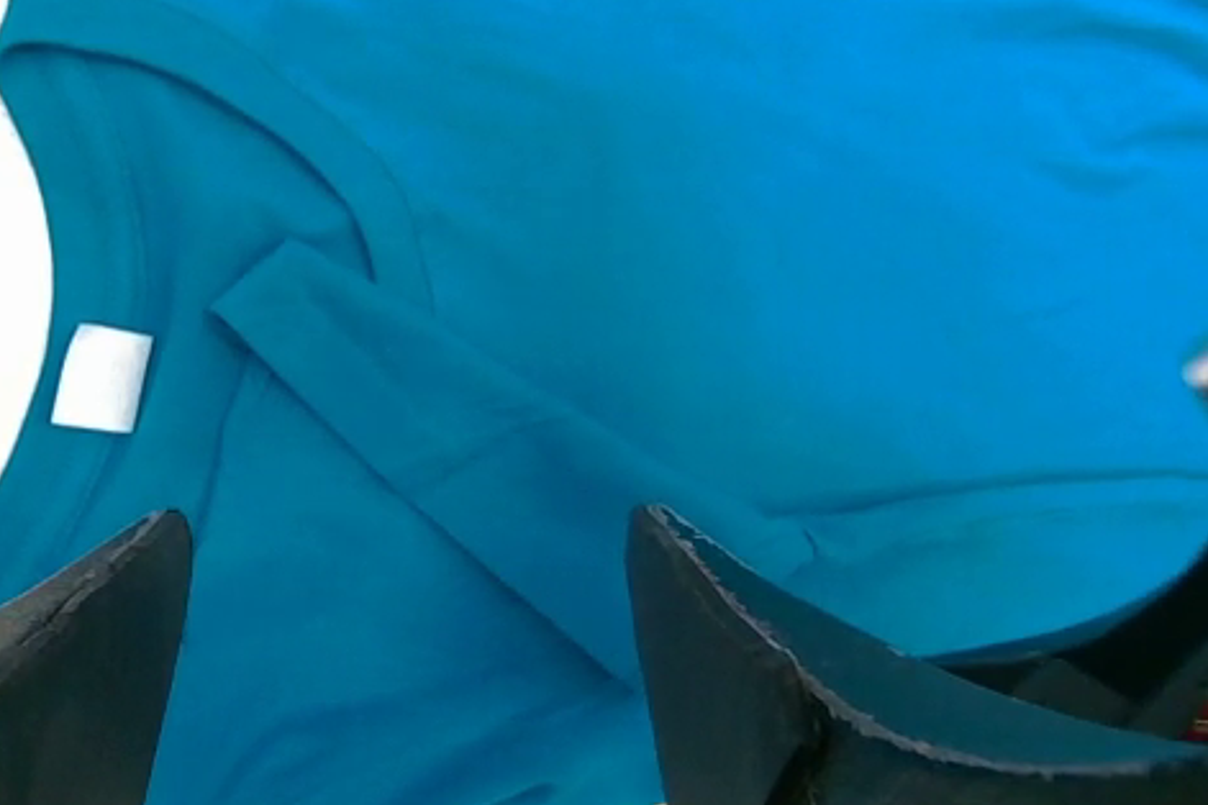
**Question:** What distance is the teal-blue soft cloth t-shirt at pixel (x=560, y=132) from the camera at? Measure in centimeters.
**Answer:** 29.9 cm

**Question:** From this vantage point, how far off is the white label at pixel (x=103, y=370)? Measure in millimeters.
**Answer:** 251 mm

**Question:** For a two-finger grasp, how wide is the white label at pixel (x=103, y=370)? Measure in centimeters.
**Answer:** 1.9 cm

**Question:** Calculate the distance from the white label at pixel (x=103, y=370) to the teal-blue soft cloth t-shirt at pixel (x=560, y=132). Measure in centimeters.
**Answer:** 14.7 cm

